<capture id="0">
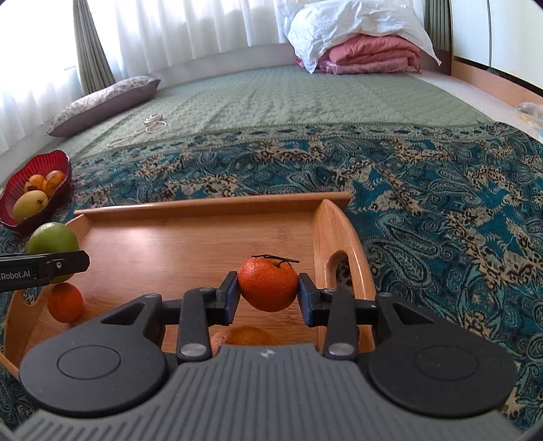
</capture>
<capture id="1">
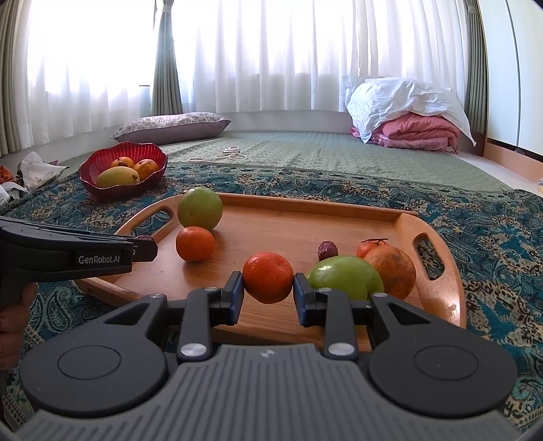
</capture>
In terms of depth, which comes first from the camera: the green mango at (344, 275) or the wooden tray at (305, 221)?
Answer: The green mango
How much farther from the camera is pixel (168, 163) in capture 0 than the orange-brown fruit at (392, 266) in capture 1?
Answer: 0.233 m
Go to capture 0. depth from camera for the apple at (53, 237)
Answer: 0.162 m
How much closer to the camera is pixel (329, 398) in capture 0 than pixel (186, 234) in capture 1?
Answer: 0.208 m
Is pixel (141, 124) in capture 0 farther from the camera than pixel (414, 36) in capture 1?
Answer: Nope
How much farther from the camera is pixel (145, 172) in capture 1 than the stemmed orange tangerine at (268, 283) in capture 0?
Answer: 0.395 m
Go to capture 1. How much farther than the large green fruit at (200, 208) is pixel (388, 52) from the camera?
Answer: 0.979 m
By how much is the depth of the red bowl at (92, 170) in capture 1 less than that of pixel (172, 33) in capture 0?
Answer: 0.687 m
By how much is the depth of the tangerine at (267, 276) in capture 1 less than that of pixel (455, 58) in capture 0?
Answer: 0.808 m
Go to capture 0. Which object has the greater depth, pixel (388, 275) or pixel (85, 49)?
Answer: Pixel (85, 49)
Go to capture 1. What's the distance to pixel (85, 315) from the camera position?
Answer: 0.179 m
